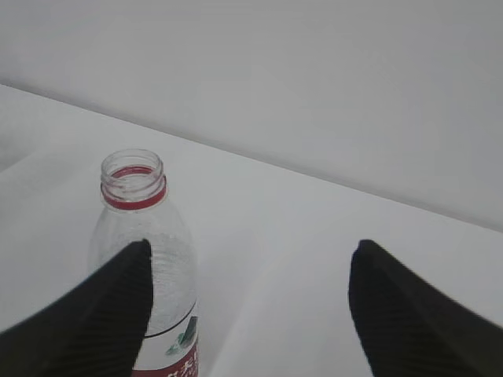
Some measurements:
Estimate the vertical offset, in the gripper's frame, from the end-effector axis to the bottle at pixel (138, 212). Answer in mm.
22 millimetres down

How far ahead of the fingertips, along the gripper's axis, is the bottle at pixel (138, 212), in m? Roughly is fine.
around 0.07 metres

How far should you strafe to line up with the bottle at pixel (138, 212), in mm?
53 millimetres left

